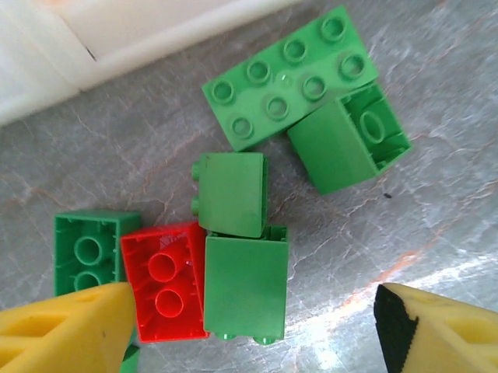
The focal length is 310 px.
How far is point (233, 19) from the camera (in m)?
0.113
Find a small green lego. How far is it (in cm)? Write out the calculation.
Position in the image: (246, 270)
Edge pixels: (244, 335), (247, 239)
Size in pixels = sqrt((247 - 244)^2 + (335 - 239)^2) = 96 px
Real size ≈ 3.8 cm
Depth = focal length * real size / size in pixels = 310 * 3.8 / 96 = 12.3 cm
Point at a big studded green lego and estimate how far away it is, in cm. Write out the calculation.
Position in the image: (320, 62)
Edge pixels: (218, 120), (361, 40)
Size in pixels = sqrt((361 - 218)^2 + (120 - 40)^2) = 164 px
Real size ≈ 6.3 cm
Depth = focal length * real size / size in pixels = 310 * 6.3 / 164 = 11.9 cm
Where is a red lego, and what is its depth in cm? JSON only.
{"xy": [163, 256], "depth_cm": 13.7}
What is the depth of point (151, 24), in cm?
10.9
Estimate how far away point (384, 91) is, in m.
0.134
